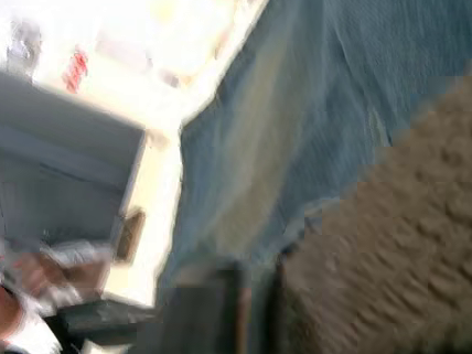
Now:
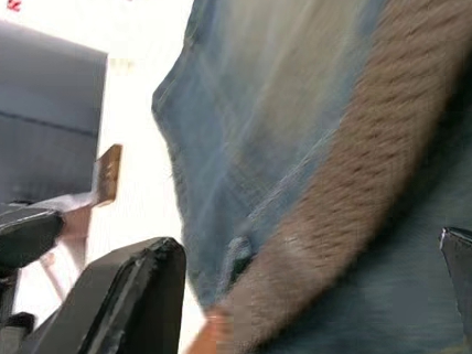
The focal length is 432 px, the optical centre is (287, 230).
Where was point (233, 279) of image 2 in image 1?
out of view
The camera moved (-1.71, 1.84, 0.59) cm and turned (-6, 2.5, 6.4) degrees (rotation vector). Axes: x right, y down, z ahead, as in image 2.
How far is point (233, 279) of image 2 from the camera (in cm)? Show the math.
In image 1: out of view, so can't triangulate
Depth ≈ 18.8 cm
